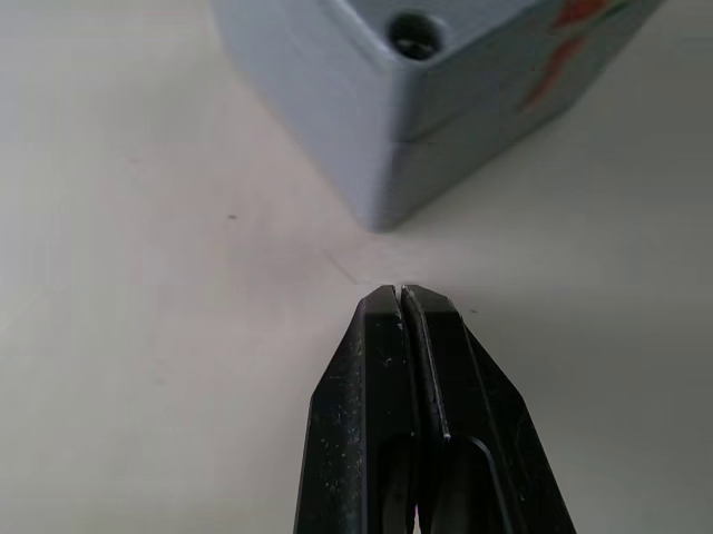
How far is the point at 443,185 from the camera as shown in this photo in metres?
0.112

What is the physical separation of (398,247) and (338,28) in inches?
2.11

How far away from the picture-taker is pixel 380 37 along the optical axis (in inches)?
2.32

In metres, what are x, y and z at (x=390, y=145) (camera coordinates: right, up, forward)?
(0.005, 0.020, 0.072)

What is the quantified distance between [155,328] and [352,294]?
0.148 ft

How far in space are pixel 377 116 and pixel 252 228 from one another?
4.9cm

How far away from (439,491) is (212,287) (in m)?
0.065

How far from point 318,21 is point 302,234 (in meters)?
0.050

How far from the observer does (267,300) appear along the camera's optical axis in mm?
101

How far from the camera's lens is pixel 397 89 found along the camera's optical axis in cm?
6.1

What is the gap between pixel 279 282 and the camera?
0.102 meters

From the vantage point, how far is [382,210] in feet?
0.327

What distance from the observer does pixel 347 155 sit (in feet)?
0.299

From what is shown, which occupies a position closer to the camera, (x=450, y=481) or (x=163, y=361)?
(x=450, y=481)

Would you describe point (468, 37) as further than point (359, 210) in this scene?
No

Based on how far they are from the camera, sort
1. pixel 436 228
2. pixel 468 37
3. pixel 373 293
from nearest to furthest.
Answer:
pixel 468 37
pixel 373 293
pixel 436 228

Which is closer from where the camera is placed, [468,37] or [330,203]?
[468,37]

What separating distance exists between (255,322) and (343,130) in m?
0.046

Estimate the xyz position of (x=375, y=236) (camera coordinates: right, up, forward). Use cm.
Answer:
(0.4, 0.7, 10.6)

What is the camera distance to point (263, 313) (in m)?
0.100

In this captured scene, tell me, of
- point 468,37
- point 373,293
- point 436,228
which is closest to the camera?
point 468,37

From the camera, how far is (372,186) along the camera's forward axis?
90 mm

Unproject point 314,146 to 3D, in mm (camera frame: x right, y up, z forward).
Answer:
(-11, 30, 108)
